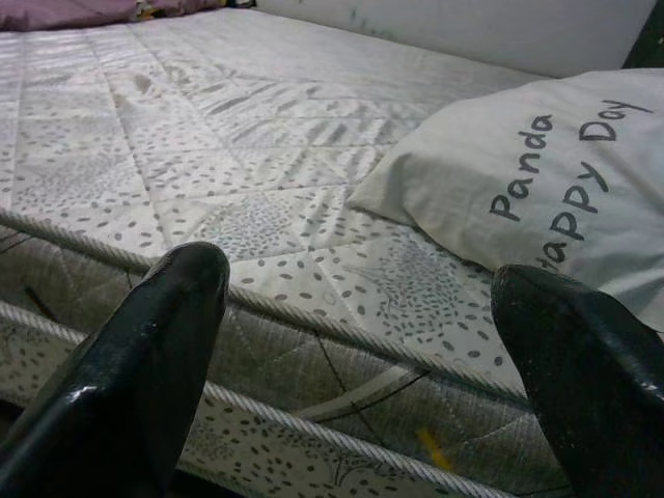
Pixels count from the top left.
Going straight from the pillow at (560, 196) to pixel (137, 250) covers 30 centimeters.
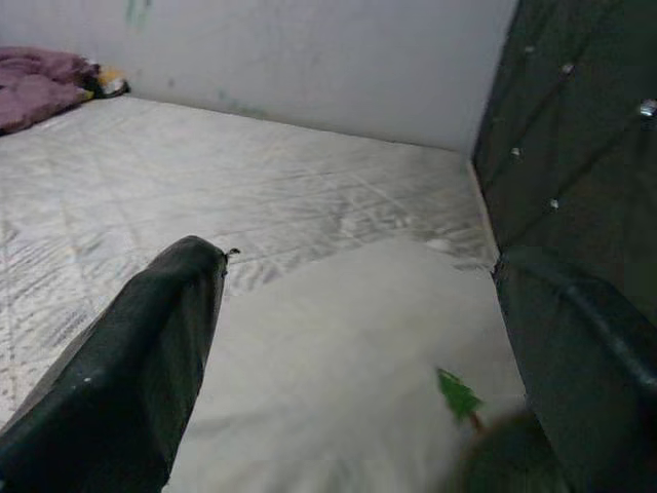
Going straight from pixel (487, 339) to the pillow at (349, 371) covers 15 centimeters.
